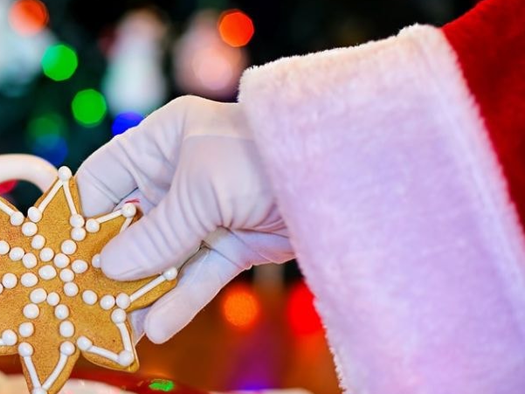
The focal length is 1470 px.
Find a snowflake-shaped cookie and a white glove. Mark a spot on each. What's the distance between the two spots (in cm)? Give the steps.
Snowflake-shaped cookie: at (48, 289), depth ≈ 62.7 cm
White glove: at (185, 205), depth ≈ 59.7 cm
Offset across the image ≈ 6.8 cm
Depth offset = 62.7 - 59.7 = 3.0 cm
Total distance = √(offset across the image² + depth offset²) = √(6.8² + 3.0²) = 7.4 cm
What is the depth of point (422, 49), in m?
0.554
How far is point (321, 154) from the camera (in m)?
0.550
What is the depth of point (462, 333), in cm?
53.7
